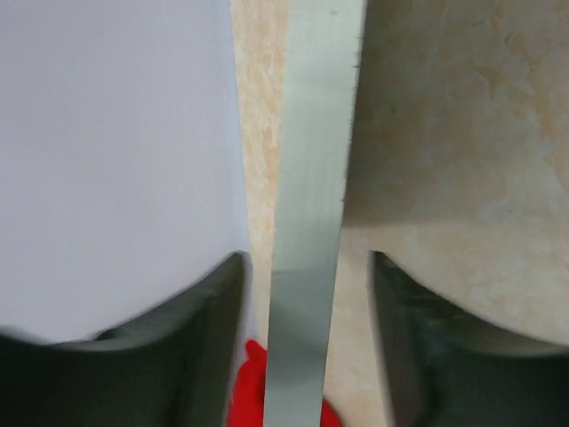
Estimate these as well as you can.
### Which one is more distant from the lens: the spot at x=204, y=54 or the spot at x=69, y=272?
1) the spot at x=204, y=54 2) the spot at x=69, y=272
1) the spot at x=204, y=54

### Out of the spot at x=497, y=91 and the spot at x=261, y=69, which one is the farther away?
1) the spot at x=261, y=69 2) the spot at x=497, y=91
1) the spot at x=261, y=69

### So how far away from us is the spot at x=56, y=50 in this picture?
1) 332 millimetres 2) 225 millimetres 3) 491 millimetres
3) 491 millimetres

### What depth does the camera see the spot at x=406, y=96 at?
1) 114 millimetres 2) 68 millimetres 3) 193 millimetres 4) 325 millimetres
4) 325 millimetres

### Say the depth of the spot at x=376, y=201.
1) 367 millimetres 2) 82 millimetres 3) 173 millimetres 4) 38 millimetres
1) 367 millimetres

